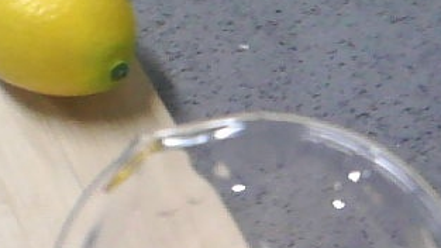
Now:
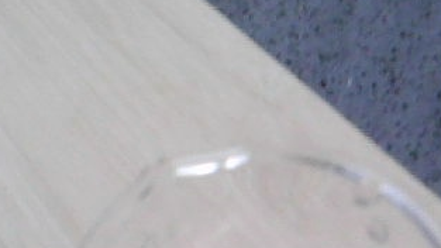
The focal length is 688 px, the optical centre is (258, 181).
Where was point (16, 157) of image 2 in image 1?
out of view
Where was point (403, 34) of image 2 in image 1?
out of view
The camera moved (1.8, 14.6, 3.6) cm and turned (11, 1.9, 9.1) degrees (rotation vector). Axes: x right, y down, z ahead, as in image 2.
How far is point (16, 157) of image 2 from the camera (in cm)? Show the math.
Same point in image 1: out of view, so can't triangulate
Depth by eye ~ 17.7 cm
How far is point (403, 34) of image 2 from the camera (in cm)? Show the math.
Same point in image 1: out of view, so can't triangulate
Depth by eye ~ 25.1 cm
